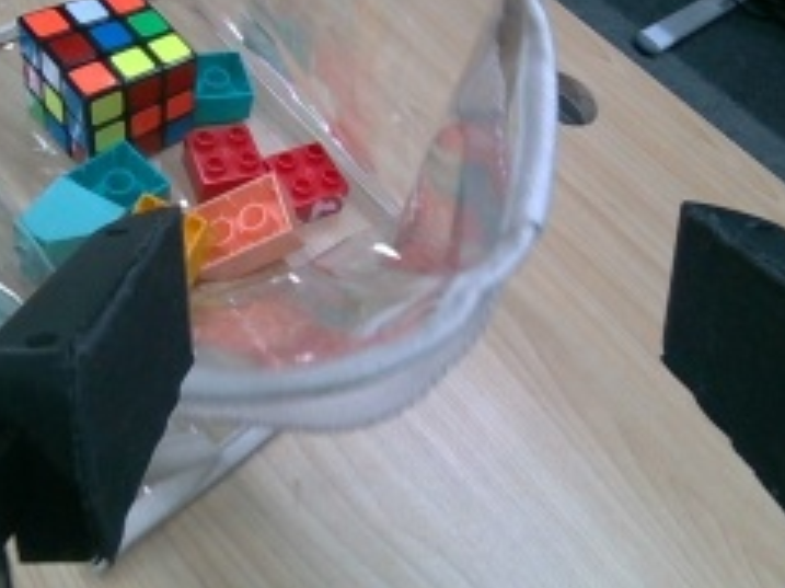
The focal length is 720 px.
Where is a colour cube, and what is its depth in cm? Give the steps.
Pixel: (110, 57)
Edges: (35, 99), (192, 52)
Span in pixels = sqrt((192 - 35)**2 + (99 - 52)**2) = 164 px
True span ~ 7.5 cm
Depth = focal length * true span / span in pixels = 720 * 7.5 / 164 = 32.9 cm
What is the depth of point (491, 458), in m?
0.305
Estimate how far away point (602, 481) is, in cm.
31.2
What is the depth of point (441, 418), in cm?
30.9
